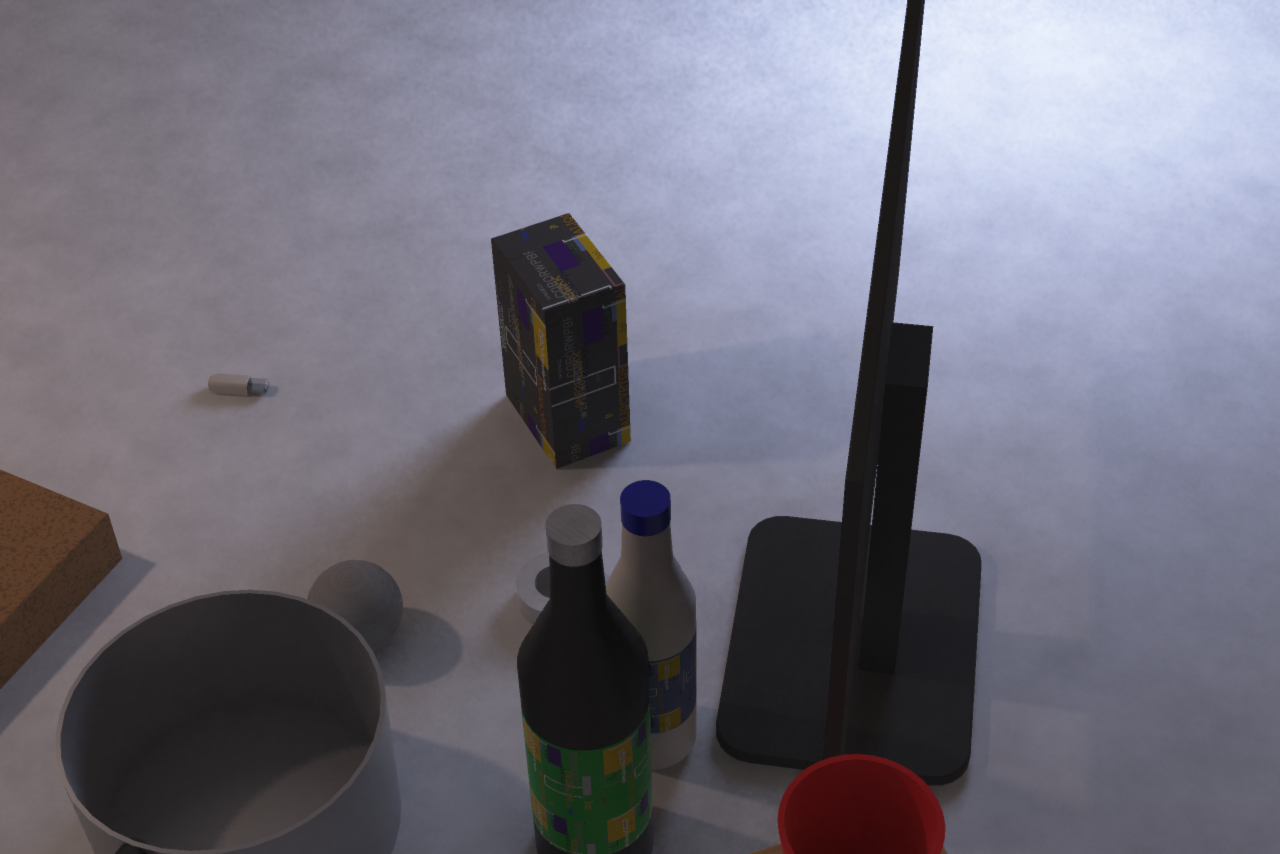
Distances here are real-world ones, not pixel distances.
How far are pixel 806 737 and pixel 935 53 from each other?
0.837 meters

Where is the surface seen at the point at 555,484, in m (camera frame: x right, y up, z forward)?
(-0.064, -0.044, 1.464)

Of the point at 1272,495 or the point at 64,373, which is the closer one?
the point at 1272,495

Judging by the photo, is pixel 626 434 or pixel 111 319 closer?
pixel 626 434

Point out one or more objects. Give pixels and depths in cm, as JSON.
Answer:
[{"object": "ball", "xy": [361, 599], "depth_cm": 130.7}]

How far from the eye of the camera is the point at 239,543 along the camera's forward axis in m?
1.428

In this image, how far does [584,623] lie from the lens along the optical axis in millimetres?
1060

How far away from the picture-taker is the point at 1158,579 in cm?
138.4

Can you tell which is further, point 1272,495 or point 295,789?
point 1272,495

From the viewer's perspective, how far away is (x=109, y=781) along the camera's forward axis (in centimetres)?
125.3

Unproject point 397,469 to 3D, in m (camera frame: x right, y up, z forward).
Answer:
(-0.187, -0.033, 1.479)

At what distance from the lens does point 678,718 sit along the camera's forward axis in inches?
49.05

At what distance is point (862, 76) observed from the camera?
1.842 metres

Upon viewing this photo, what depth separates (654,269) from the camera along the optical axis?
164.3 cm

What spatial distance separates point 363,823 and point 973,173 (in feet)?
2.848

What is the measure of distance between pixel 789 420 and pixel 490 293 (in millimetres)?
291

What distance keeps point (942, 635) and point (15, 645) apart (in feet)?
2.116

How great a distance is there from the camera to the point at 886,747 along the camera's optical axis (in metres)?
1.272
